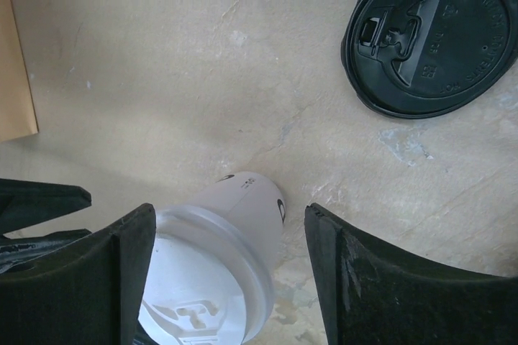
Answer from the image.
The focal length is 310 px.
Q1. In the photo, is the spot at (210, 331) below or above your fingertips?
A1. Below.

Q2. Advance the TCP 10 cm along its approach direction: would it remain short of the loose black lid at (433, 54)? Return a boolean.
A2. False

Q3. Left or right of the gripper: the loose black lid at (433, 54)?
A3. Right.

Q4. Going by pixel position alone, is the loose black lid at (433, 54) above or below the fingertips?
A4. Above.

